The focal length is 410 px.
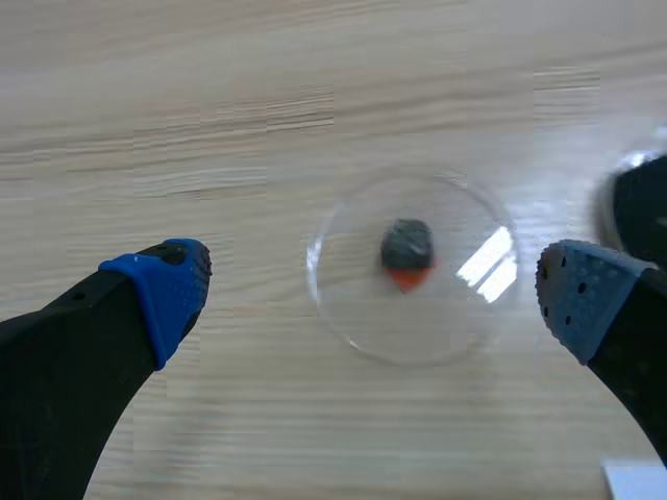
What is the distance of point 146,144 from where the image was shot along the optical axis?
24.3 cm

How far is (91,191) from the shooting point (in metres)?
0.238

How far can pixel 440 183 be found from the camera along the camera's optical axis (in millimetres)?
202

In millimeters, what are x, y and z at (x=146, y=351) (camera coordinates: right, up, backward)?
(-43, -21, -92)

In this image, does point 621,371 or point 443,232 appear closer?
point 621,371

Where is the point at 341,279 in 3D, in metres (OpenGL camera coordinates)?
(0.002, -0.010, -0.193)

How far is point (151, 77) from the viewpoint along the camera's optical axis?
263 millimetres

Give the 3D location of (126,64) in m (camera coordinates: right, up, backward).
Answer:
(-0.141, 0.130, -0.271)

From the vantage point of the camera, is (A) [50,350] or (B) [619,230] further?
(B) [619,230]

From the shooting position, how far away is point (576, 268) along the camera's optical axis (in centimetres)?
9.2

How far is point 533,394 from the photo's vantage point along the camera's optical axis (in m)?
0.163

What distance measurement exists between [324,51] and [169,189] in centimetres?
12.3

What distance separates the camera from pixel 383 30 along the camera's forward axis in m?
0.243

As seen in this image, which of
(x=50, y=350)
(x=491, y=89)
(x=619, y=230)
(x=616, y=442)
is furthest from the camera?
(x=491, y=89)

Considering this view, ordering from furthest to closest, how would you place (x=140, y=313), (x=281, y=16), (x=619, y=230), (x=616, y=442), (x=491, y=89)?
(x=281, y=16) → (x=491, y=89) → (x=619, y=230) → (x=616, y=442) → (x=140, y=313)

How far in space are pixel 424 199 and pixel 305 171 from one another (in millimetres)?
64

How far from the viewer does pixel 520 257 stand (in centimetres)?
18.2

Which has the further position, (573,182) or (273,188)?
(273,188)

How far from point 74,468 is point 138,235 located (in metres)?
0.170

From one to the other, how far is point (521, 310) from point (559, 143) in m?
0.088

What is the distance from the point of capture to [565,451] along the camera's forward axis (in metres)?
0.154

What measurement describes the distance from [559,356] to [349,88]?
17.4 centimetres

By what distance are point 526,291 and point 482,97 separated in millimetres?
107
